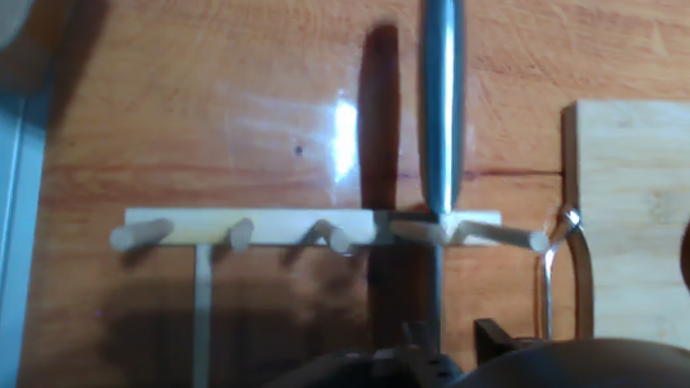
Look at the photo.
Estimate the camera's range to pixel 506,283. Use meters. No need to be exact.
Depth: 0.35 meters.
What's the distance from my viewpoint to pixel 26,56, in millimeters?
294 millimeters.
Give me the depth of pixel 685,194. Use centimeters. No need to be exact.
35 centimeters.
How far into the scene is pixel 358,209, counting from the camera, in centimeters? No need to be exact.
Approximately 35 centimeters.
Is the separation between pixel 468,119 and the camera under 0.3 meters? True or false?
False
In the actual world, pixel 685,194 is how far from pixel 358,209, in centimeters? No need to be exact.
I'd say 20 centimeters.
